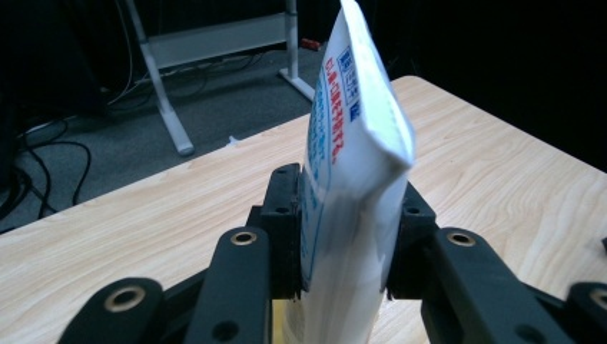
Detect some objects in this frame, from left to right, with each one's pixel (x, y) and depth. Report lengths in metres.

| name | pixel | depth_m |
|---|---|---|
| black cable | [20, 184] | 1.261 |
| black cable | [47, 188] | 1.247 |
| white metal stand | [193, 45] | 1.475 |
| black cable | [254, 59] | 2.052 |

